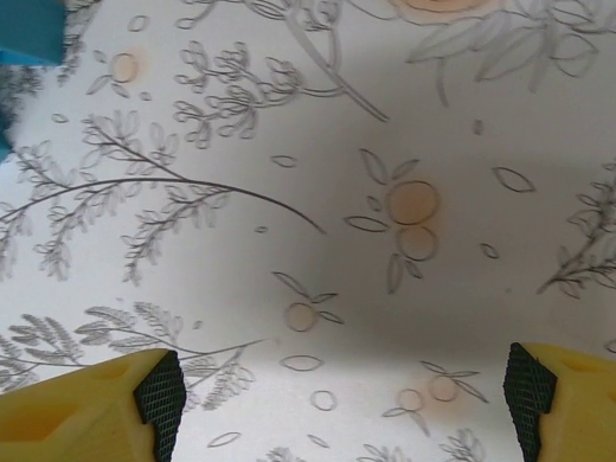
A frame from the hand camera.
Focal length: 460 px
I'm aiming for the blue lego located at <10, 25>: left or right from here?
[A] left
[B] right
A
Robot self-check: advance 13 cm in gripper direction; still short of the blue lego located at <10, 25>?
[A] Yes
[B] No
B
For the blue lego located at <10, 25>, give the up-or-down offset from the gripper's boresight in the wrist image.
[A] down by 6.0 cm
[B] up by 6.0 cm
B
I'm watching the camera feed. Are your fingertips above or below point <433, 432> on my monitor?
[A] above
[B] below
A
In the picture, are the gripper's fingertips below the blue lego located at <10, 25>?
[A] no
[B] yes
B
